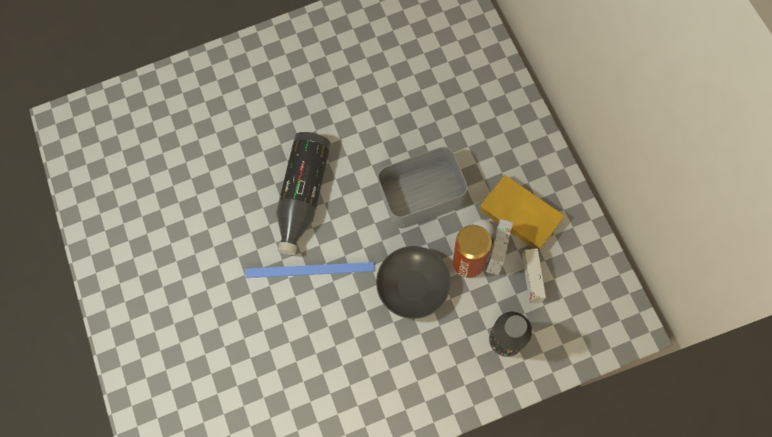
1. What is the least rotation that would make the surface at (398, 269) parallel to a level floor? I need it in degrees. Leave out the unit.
31
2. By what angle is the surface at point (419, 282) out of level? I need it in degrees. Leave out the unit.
0
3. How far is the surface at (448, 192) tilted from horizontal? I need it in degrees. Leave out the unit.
0
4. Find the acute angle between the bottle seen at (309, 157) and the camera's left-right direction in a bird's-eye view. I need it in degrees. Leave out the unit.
79
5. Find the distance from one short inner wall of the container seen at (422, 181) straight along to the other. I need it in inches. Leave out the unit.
5.1
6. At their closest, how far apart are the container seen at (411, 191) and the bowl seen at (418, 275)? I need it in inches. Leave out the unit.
1.6
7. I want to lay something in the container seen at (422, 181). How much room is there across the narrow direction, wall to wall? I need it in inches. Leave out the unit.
3.6
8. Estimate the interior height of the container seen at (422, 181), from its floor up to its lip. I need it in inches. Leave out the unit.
2.3
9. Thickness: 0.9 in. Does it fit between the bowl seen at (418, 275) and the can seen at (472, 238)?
no
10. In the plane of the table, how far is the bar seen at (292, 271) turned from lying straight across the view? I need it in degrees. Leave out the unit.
2
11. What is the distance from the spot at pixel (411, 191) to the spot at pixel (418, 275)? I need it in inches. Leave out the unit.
5.8
